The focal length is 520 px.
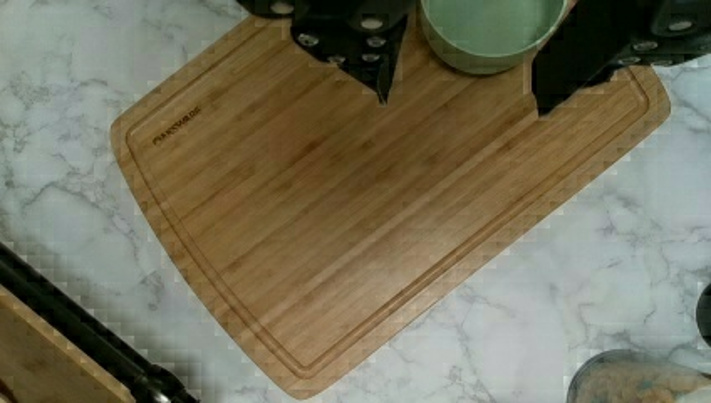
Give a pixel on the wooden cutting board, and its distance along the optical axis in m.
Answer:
[369,219], 0.436 m

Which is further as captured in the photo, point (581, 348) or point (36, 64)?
point (36, 64)

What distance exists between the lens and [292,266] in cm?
43.2

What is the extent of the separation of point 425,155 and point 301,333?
181mm

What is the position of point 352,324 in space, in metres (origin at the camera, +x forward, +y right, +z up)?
(0.424, -0.008, -0.106)

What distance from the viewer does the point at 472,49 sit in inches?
17.02

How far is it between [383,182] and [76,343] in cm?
25.8

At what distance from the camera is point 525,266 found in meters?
0.438

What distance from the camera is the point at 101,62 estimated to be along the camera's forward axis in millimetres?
479

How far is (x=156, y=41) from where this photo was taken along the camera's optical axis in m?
0.479

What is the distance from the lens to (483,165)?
439mm

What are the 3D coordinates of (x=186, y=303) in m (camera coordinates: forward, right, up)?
(0.448, -0.152, -0.092)

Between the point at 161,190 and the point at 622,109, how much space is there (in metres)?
0.400

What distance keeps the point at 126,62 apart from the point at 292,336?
291mm

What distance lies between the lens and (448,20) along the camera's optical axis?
0.436 metres

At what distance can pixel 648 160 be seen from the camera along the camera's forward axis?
0.441 metres

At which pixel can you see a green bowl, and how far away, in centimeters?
(490, 32), 43.5 centimeters

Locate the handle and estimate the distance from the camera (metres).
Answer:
[79,331], 0.362 metres
